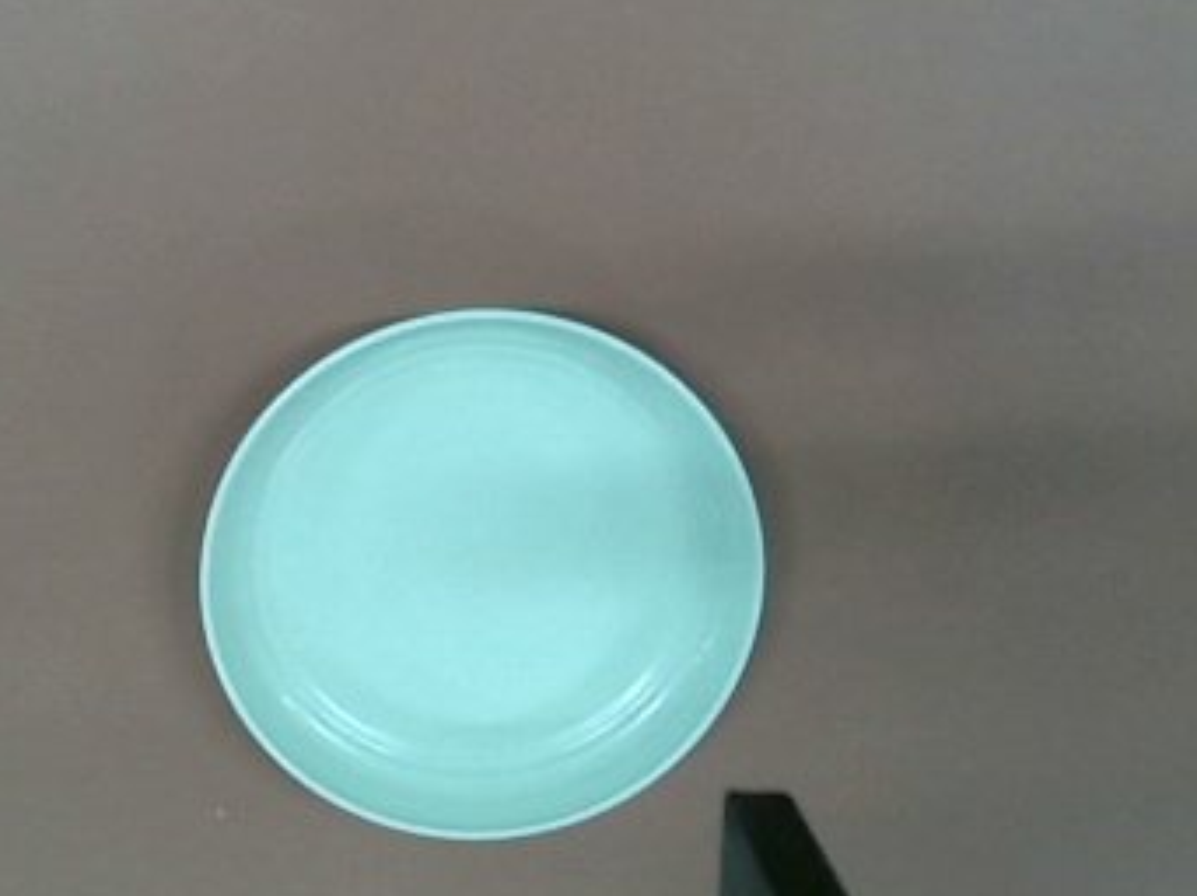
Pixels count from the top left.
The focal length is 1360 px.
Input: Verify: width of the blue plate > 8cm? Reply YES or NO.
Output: YES
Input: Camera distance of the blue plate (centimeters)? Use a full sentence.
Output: The camera is separated from the blue plate by 49.6cm.
